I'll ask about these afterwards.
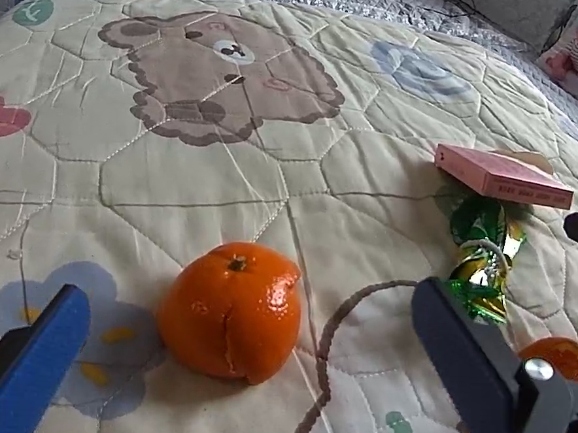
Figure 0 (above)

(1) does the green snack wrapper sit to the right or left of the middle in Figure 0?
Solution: right
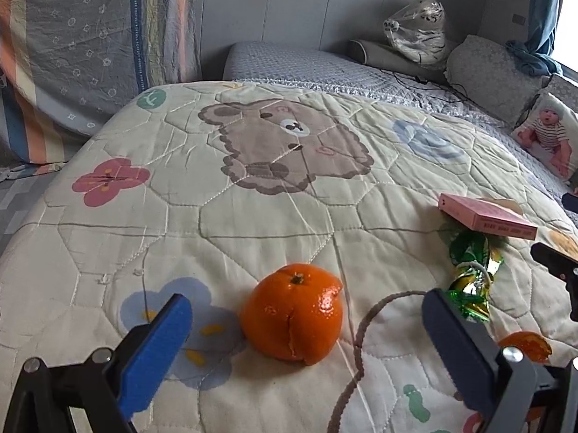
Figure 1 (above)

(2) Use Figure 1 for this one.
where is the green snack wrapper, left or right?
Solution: right
